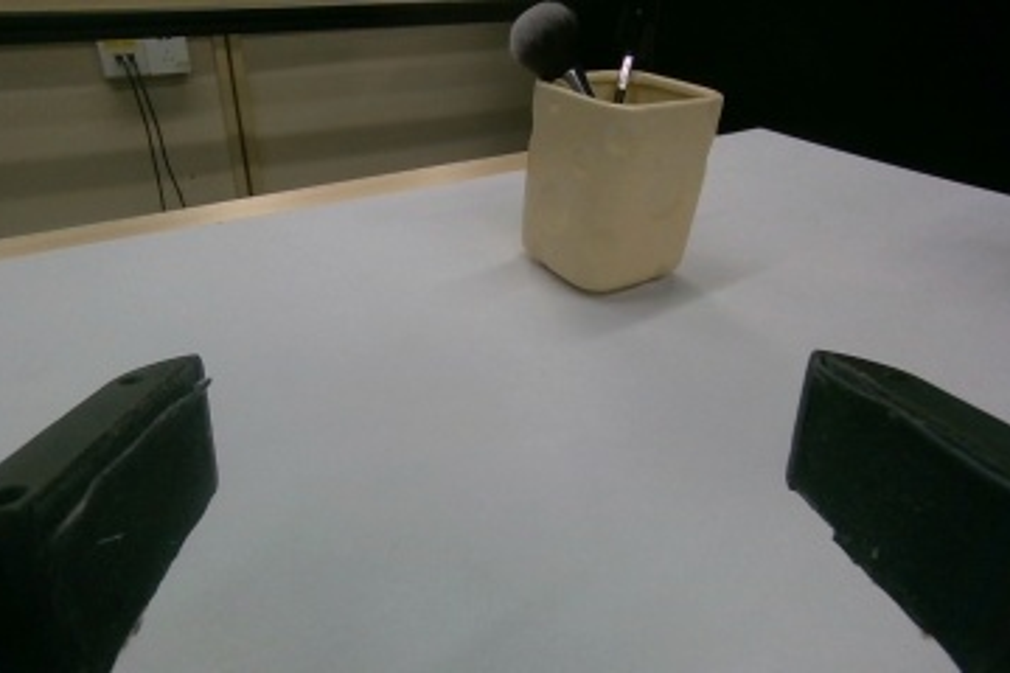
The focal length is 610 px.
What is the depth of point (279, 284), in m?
0.36
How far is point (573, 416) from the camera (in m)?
0.27
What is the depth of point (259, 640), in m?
0.18
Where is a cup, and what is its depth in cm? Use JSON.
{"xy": [615, 178], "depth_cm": 31.3}
